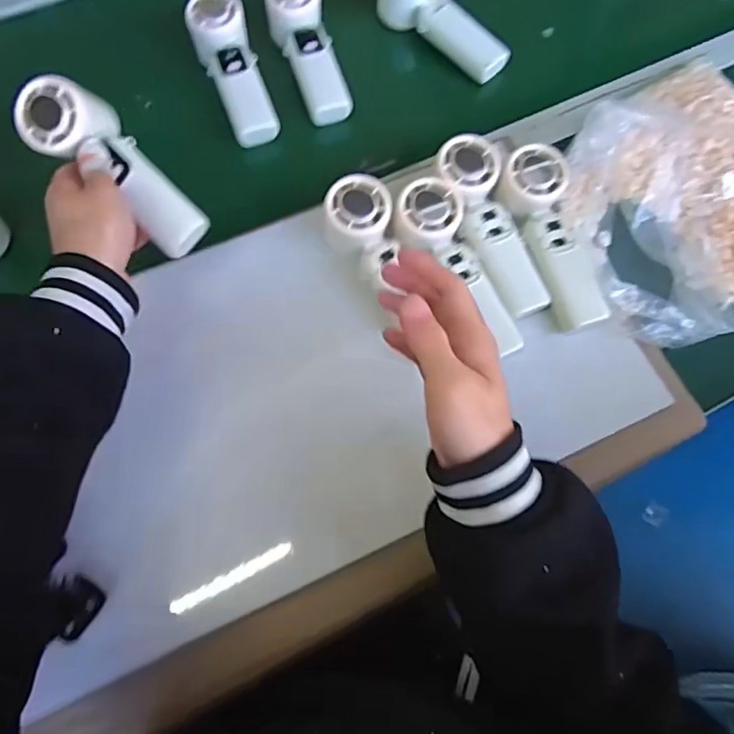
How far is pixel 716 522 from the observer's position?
1.112 meters

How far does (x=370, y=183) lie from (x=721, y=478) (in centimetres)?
104.2

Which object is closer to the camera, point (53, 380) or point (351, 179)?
point (53, 380)

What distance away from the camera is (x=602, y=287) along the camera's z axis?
465 millimetres

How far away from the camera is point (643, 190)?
0.522 m

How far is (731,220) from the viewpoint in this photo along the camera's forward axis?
0.507 metres

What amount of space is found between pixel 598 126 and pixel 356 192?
0.718 feet

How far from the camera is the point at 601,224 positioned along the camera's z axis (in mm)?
520

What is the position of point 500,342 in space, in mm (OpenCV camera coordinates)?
(108, -21, 447)

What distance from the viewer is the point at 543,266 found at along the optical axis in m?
0.475

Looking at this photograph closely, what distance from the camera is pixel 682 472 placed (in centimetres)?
112.8

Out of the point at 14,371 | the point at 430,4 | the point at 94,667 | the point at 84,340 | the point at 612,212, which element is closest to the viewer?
the point at 14,371

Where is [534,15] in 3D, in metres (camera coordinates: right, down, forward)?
(0.332, -0.700, 1.057)

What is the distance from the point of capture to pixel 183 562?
0.456 metres

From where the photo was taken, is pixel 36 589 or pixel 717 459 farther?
pixel 717 459

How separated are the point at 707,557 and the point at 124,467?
1.126m

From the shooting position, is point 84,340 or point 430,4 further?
point 430,4

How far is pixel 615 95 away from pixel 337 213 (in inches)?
13.53

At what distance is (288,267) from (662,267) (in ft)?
1.141

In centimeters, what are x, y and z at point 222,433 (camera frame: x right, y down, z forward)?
(-12.9, 5.8, 49.2)

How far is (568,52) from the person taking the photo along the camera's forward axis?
110.8 cm

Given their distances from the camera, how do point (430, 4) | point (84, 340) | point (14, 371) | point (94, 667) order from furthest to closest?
point (430, 4)
point (94, 667)
point (84, 340)
point (14, 371)

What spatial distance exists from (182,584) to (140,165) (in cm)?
33.8
